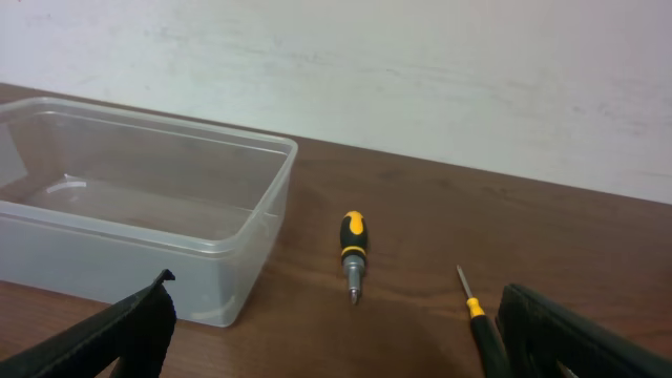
measured depth of the spot at pixel (361, 190): 19 inches
the spot at pixel (125, 272) range from camera: 10 inches
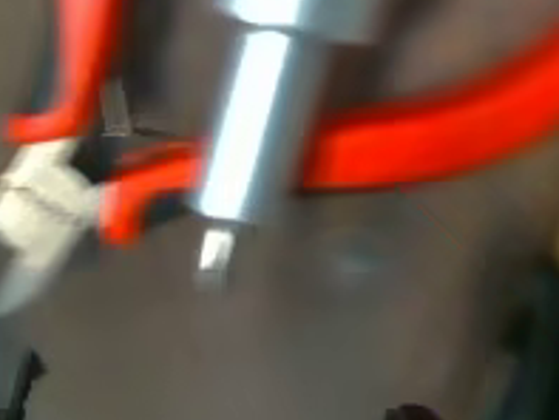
measured depth of the spot at pixel (540, 398): 6 inches
the spot at pixel (225, 146) range from camera: 5 inches
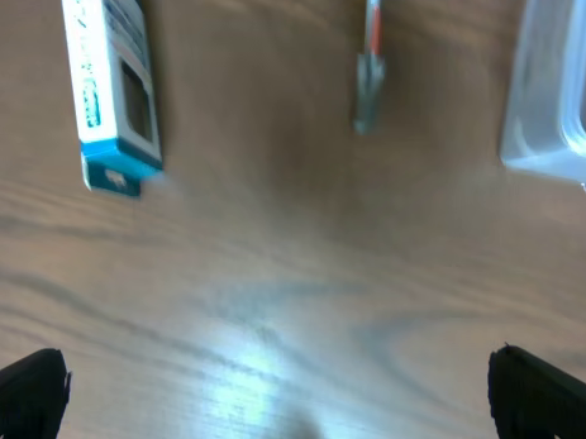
measured depth of the spot at pixel (276, 197): 12 inches
the spot at pixel (180, 139) range from camera: 12 inches
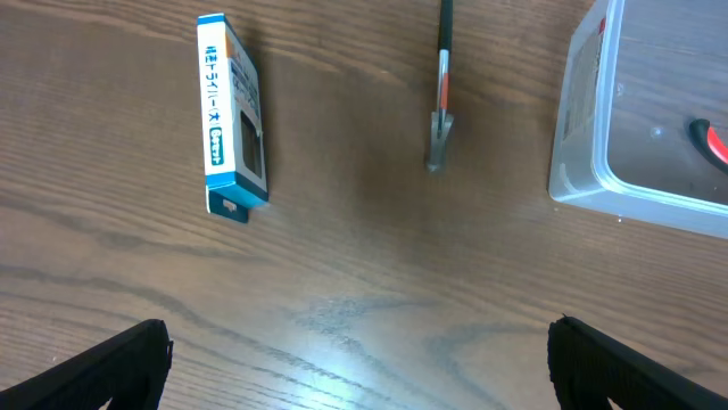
measured depth of the spot at pixel (660, 73): 13 inches
the spot at pixel (96, 134) range from camera: 13 inches
